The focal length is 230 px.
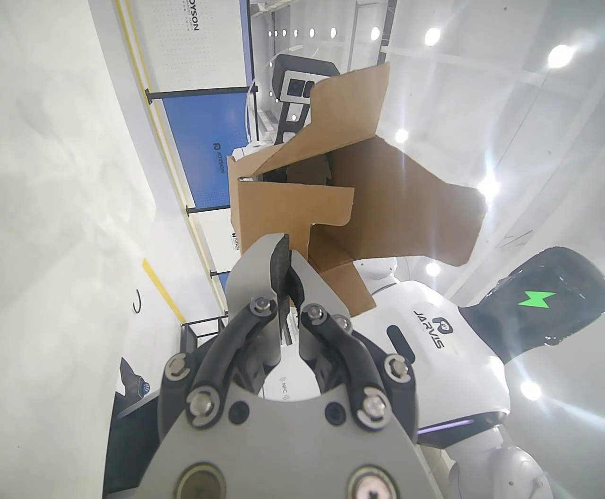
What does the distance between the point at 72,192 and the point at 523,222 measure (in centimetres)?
530.8

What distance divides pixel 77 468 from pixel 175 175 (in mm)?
3203

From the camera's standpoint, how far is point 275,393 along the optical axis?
1.340 feet

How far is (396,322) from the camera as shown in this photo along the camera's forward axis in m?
0.41

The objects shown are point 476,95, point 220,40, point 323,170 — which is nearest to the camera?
point 323,170

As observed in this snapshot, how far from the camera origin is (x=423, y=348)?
361 mm

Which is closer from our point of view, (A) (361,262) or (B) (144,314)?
(A) (361,262)

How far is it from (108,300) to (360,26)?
6.26 meters

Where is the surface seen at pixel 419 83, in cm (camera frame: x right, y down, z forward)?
(228.6, -299.6, 378.8)

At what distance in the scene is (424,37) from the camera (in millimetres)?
3408

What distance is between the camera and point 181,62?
2125 millimetres

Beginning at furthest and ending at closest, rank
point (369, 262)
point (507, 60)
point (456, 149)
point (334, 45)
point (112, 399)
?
point (334, 45) → point (456, 149) → point (507, 60) → point (369, 262) → point (112, 399)

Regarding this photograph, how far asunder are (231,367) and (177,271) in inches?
106.02

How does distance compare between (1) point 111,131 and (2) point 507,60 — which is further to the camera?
(2) point 507,60

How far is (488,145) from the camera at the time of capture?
10.581ft

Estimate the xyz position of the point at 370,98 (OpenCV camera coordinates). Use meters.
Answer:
(0.036, -0.068, 0.097)

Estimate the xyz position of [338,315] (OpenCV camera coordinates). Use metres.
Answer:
(0.020, 0.025, 0.092)

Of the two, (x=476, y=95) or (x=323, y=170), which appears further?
(x=476, y=95)

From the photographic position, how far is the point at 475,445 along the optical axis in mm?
324

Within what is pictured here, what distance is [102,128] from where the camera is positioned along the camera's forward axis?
0.35 metres

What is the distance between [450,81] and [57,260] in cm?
499.5

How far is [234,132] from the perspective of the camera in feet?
8.78

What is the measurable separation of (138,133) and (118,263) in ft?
7.53
